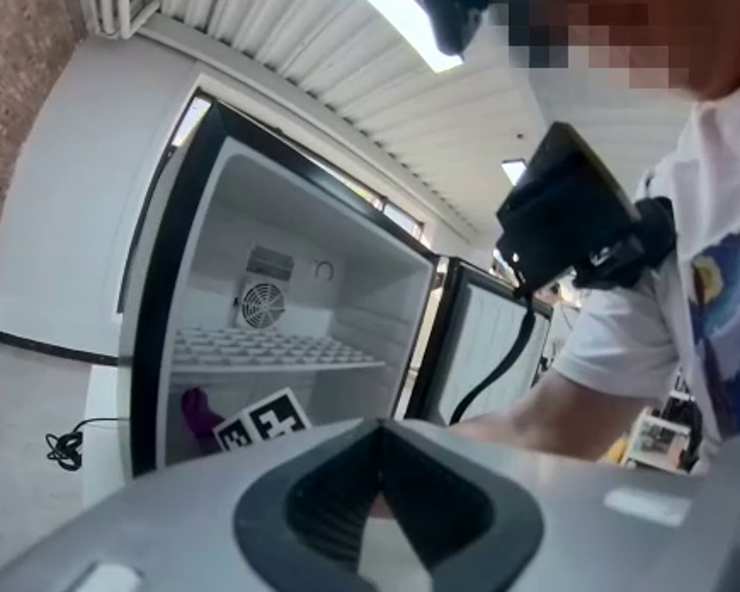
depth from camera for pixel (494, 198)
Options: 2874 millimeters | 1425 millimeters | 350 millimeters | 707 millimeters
2874 millimeters
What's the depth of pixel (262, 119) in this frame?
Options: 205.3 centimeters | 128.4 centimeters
205.3 centimeters
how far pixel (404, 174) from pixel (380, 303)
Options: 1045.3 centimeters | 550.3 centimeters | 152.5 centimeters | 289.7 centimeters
289.7 centimeters
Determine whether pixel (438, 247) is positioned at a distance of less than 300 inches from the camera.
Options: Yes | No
Yes
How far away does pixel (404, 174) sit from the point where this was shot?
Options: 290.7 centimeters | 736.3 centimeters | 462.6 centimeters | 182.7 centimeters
290.7 centimeters
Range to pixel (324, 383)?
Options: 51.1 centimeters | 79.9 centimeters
51.1 centimeters
